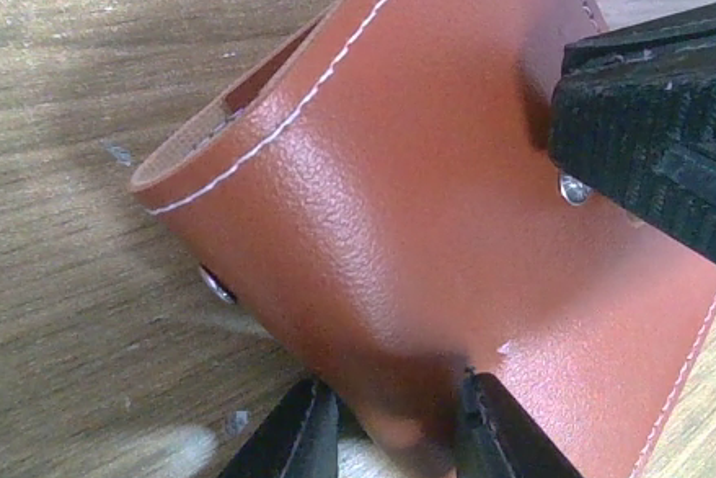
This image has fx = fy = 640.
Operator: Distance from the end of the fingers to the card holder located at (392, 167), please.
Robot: 1.6 in.
